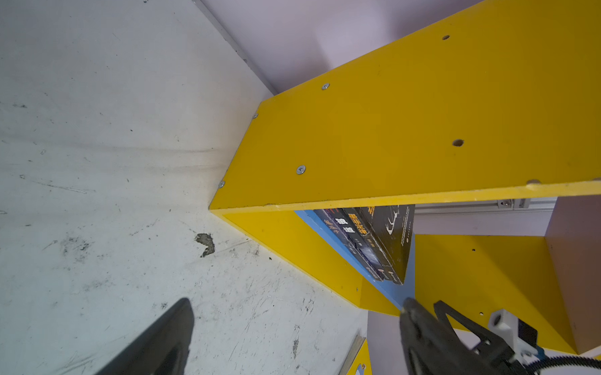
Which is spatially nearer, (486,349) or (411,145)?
(411,145)

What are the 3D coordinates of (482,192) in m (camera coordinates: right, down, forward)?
(0.106, 0.002, 0.133)

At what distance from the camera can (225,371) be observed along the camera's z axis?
0.962 ft

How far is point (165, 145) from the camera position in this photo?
26.0 centimetres

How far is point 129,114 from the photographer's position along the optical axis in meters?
0.234

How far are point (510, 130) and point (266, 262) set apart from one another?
329 mm

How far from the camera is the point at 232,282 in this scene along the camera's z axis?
0.315 meters

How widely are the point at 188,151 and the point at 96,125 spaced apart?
8.8 cm

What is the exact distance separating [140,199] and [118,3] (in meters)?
0.195

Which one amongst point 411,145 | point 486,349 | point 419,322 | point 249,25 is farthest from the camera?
point 249,25

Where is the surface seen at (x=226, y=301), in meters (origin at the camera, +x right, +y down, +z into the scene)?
(-0.099, 0.142, 0.305)

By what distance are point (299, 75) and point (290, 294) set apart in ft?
1.239

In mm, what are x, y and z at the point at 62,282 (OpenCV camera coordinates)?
(-194, 73, 185)

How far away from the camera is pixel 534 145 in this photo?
12.8 cm

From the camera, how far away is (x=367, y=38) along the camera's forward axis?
1.117 feet

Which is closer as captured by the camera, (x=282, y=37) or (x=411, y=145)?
(x=411, y=145)

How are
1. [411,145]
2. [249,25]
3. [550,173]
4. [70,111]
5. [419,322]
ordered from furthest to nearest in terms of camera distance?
[249,25]
[70,111]
[411,145]
[550,173]
[419,322]

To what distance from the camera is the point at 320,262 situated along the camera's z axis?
478 mm

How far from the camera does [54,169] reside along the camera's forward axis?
18.7 cm

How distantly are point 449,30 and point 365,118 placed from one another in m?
0.113

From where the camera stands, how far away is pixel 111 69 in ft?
0.738

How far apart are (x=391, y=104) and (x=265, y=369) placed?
1.252 ft
